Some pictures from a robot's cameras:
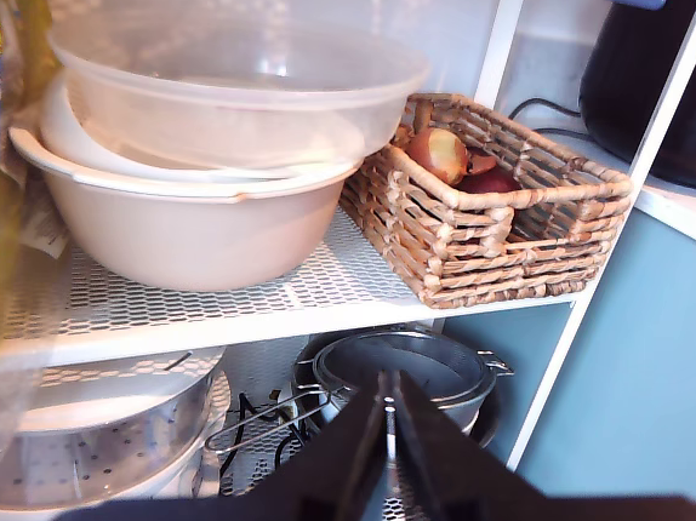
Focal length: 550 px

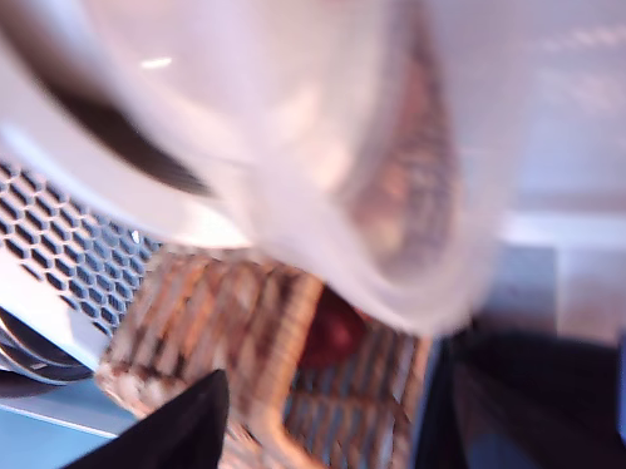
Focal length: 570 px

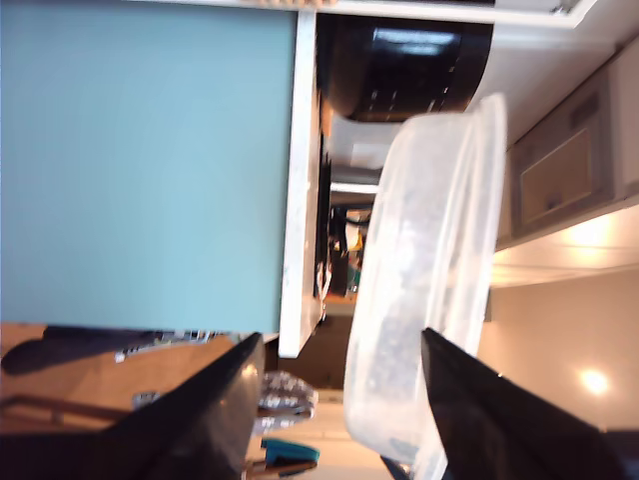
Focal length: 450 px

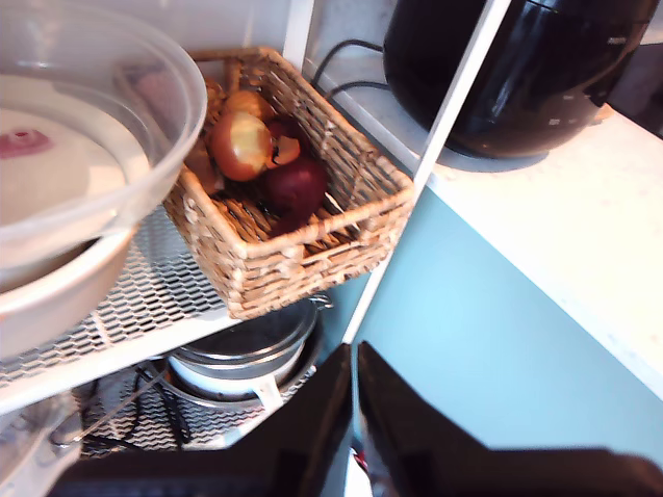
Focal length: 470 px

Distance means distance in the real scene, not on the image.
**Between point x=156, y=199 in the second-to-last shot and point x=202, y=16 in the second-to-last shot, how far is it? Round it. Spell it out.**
Twenty-three centimetres.

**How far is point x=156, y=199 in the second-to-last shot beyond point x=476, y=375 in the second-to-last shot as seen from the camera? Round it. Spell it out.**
Forty-two centimetres.

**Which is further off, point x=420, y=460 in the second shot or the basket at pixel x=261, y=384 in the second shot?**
Point x=420, y=460 in the second shot.

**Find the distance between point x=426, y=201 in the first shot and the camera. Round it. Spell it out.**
Forty-two centimetres.

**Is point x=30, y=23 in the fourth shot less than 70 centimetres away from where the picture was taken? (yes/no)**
Yes.

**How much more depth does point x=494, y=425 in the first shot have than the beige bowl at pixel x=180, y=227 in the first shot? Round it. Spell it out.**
Thirty centimetres.

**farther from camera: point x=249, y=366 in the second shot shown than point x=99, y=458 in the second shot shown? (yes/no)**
Yes.

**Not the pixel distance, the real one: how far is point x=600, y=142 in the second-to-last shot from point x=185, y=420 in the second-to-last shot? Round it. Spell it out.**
One hundred forty-seven centimetres.

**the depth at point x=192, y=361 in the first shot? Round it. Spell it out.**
Forty-seven centimetres.

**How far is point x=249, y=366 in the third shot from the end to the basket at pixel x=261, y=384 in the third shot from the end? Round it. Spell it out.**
One centimetre.

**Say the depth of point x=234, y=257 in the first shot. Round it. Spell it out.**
Thirty-eight centimetres.

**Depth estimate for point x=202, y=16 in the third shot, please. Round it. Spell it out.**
Fifty-five centimetres.

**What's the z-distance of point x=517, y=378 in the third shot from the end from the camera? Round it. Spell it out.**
Forty-five centimetres.

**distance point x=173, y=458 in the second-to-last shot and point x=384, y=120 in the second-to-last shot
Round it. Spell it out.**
Sixty-nine centimetres.

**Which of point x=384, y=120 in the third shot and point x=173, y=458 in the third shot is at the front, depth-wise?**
Point x=173, y=458 in the third shot.

